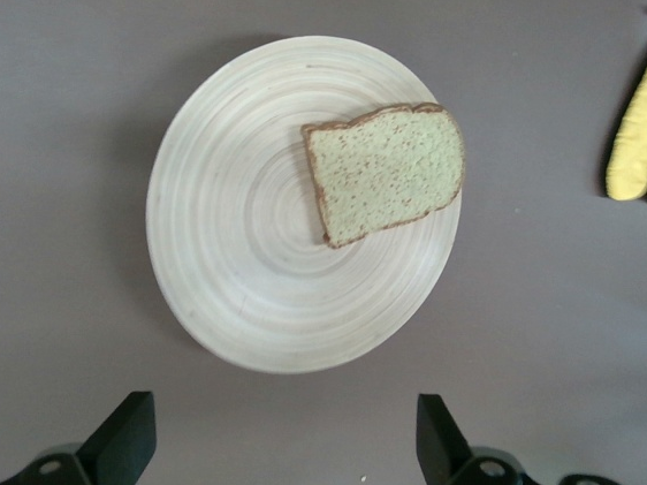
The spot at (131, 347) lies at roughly 40.6cm from the camera.
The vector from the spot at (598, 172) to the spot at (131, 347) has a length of 61.2cm.
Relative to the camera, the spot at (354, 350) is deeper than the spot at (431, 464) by 33.5cm.
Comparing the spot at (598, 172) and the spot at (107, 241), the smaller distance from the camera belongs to the spot at (107, 241).
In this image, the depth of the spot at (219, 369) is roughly 45.2cm.
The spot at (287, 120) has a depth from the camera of 39.4cm.
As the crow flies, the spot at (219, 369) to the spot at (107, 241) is 17.1cm.
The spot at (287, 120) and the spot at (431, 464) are 32.1cm apart.
